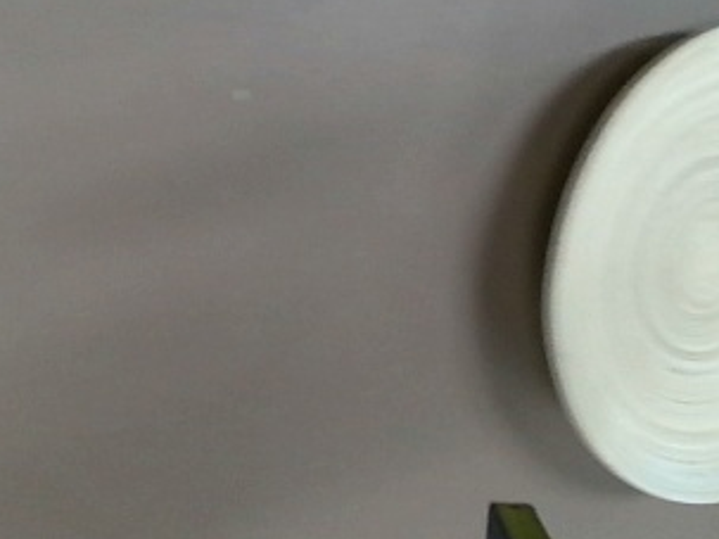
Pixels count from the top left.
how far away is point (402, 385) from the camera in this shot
20.9 in

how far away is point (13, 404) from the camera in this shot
16.9 in

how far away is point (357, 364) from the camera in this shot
20.2 in

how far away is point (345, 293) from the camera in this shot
19.7 in

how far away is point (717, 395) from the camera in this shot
24.1 in

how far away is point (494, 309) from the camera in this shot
21.6 in

